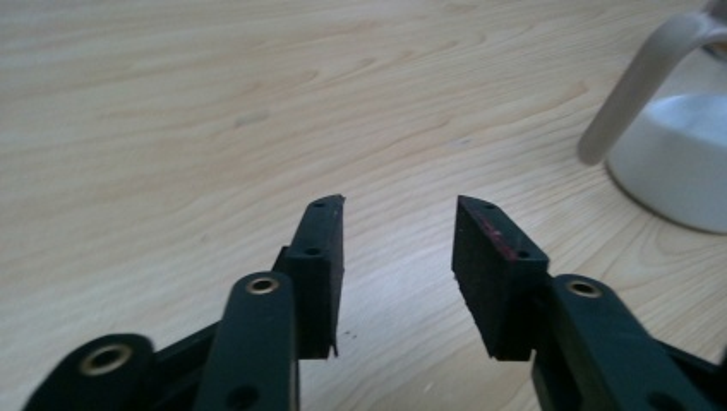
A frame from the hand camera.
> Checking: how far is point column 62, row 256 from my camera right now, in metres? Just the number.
0.156
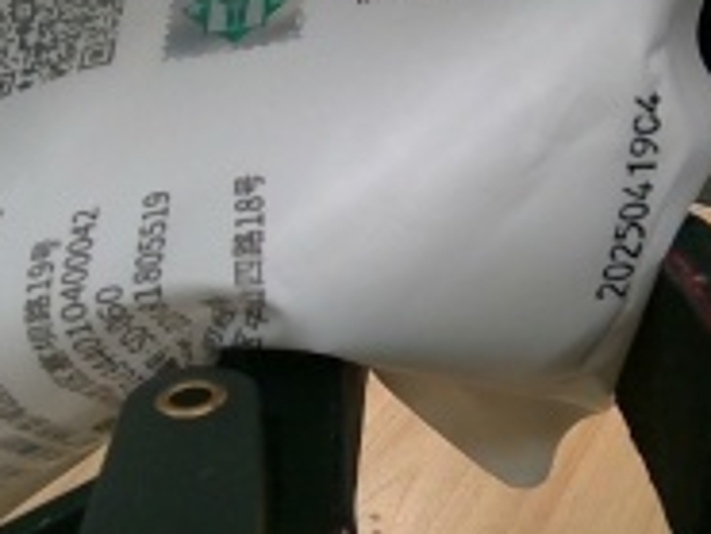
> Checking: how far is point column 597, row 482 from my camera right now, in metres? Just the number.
0.245
